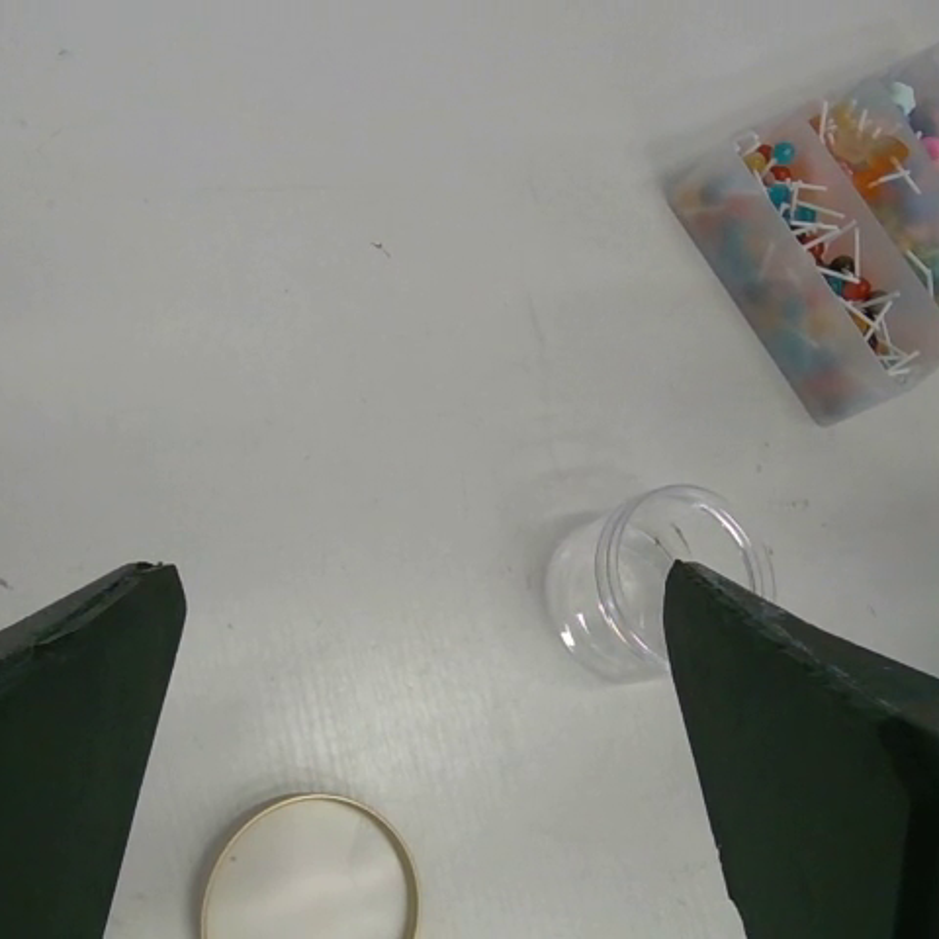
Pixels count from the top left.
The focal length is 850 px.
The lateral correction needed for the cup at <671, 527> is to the right.
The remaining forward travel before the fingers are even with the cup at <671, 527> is 15.8 cm.
